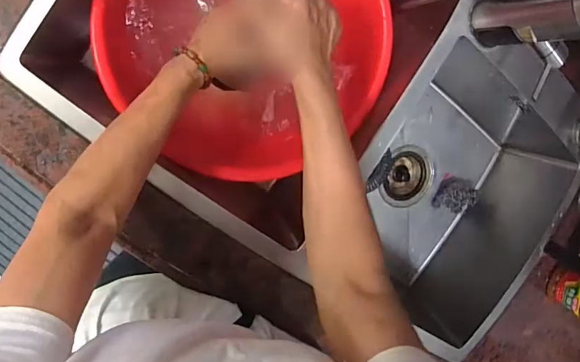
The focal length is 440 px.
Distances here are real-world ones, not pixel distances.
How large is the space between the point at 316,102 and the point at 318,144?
39 mm

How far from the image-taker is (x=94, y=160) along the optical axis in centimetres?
36.1

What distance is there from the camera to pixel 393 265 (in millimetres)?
822

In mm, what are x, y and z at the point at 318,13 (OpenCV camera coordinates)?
(32, -158, 403)

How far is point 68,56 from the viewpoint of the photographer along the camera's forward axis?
1.784ft

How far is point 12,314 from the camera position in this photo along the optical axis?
230 millimetres

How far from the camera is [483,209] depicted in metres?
0.768

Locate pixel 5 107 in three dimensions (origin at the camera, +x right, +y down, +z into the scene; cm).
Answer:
(-30.6, -7.1, 40.0)

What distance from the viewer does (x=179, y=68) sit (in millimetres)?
433

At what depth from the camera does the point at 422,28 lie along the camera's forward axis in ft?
1.985

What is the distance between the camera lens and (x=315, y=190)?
0.426 m

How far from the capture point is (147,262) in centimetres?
47.5

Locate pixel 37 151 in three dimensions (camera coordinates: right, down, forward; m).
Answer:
(-0.270, -0.024, 0.418)
